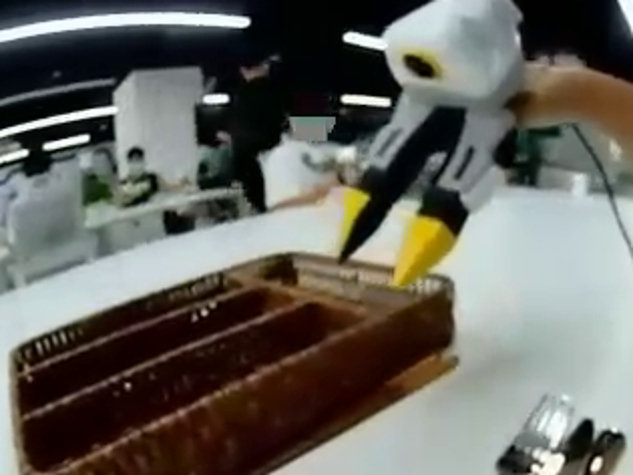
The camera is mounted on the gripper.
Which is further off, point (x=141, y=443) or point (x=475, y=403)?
That's point (x=475, y=403).
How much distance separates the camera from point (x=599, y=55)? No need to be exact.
It's 366 cm away.
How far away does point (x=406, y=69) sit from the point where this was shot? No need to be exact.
Estimated at 25 cm.
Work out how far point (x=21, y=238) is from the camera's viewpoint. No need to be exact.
I'd estimate 181 cm.
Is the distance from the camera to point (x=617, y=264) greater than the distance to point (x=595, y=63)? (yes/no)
No.
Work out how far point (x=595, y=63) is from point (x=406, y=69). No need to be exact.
approx 491 cm
